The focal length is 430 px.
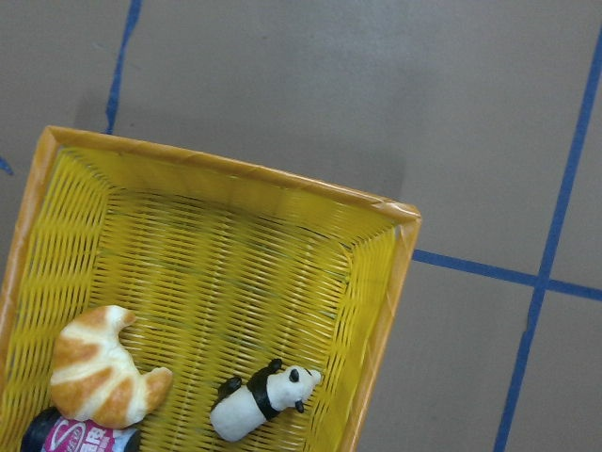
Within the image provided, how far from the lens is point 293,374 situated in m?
0.33

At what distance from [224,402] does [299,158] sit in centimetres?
20.8

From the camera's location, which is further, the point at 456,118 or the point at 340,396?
the point at 456,118

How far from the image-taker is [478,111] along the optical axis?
37.7 centimetres

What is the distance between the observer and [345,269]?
368mm

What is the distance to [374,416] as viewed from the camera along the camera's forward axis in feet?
1.25

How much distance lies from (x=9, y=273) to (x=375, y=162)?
299 millimetres

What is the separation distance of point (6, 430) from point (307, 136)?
33.4cm

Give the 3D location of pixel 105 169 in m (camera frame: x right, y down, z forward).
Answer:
(-0.156, -0.043, 0.345)

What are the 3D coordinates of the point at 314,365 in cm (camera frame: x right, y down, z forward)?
(1.1, 12.1, 37.3)

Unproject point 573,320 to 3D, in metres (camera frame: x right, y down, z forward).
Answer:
(0.237, 0.084, 0.380)

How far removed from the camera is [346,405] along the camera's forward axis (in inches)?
12.72

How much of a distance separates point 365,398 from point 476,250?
0.530 feet

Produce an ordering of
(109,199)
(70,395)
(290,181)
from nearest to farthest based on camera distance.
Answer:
(290,181)
(70,395)
(109,199)

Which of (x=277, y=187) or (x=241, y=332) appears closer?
(x=277, y=187)

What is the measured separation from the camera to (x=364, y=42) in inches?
14.84

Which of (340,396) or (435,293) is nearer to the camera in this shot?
(340,396)

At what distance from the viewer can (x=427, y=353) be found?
381mm

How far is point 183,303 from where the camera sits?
37.4 cm

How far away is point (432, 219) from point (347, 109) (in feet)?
0.40

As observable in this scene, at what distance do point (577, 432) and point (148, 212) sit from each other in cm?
42.2

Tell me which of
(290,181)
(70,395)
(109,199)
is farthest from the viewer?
(109,199)

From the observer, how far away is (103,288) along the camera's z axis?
1.228 ft
